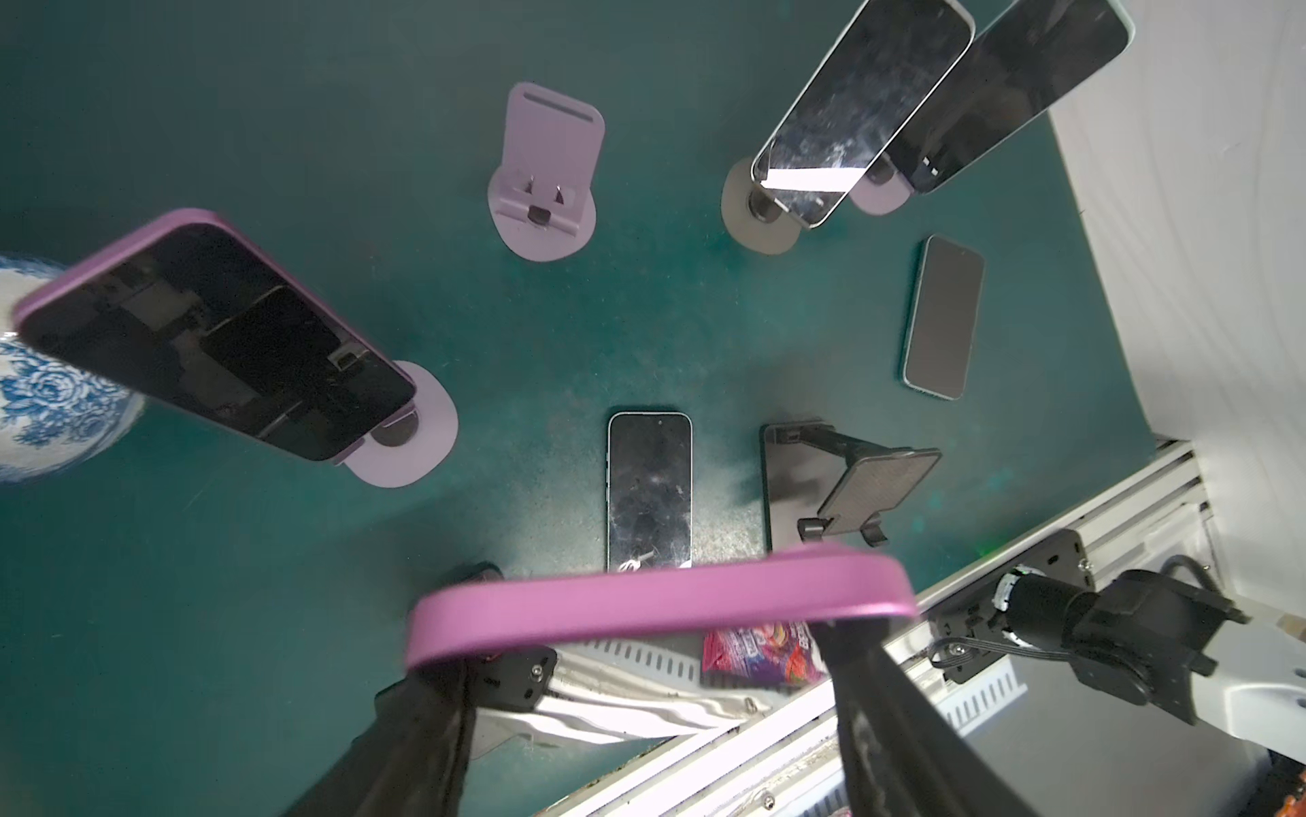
[request] Seen from the camera, does reaching the purple-cased phone at column 138, row 239 from its left put the hand between the grey phone at column 945, row 304 and the purple-cased phone at column 138, row 239?
[reply] No.
[request] If this photo were printed and then turned round through a full circle, which side would the purple-cased phone at column 138, row 239 be on, right or left?
[reply] Left.
